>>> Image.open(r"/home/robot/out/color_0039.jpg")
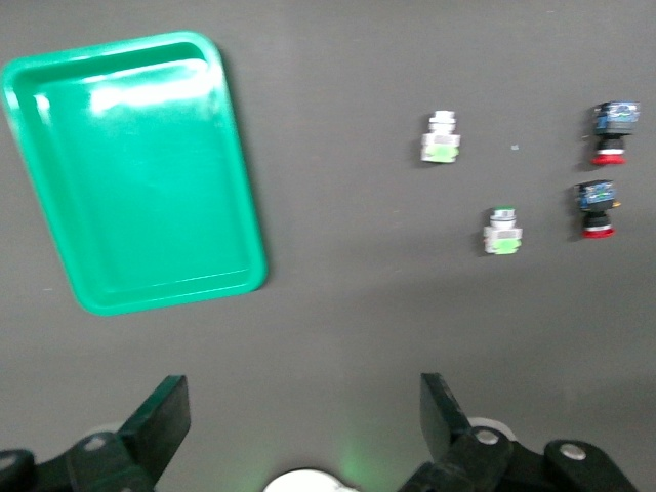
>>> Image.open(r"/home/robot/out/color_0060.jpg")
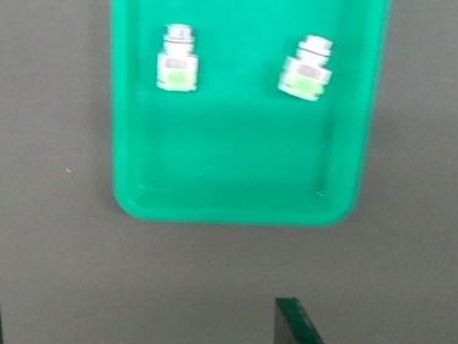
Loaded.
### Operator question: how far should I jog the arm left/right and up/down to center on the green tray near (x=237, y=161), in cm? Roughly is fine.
Right by 9 cm, then up by 2 cm.

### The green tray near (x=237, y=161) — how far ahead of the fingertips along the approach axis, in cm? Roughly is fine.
37 cm.

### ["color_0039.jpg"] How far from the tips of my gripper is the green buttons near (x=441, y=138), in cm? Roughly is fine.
42 cm.

